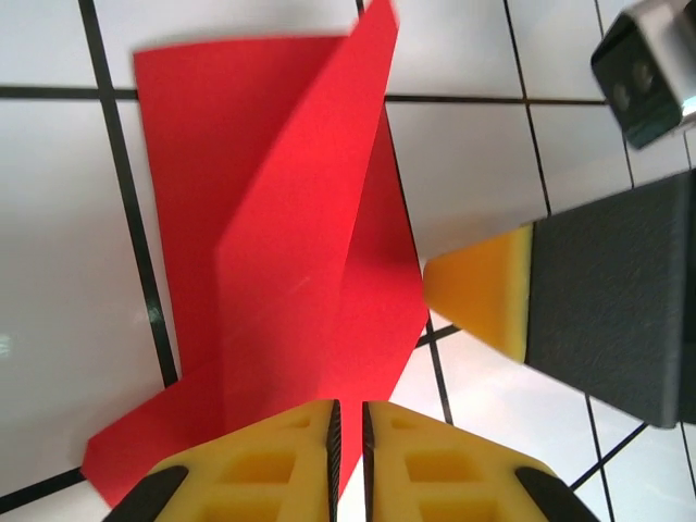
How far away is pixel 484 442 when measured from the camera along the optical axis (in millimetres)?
71

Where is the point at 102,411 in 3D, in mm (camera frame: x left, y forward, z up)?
(65, 114, -40)

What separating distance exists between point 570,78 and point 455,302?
8.07 inches

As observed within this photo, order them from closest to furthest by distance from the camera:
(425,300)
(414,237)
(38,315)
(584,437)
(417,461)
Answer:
(417,461), (38,315), (425,300), (414,237), (584,437)

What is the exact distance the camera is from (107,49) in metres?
0.12

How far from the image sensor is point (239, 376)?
119mm

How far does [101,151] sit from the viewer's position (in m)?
0.12

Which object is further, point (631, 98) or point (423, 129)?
point (423, 129)

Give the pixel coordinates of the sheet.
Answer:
[284,218]

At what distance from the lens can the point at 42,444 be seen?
0.11m

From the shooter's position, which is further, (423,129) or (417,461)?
(423,129)

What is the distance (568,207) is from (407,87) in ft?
0.40

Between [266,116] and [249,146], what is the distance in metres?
0.01

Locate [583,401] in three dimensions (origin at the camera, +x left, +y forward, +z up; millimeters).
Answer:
(-128, 229, -74)

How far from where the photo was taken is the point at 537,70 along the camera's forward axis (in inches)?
9.32

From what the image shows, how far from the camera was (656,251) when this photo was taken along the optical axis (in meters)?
0.10

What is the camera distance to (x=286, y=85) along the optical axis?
151mm

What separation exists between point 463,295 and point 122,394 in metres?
0.10
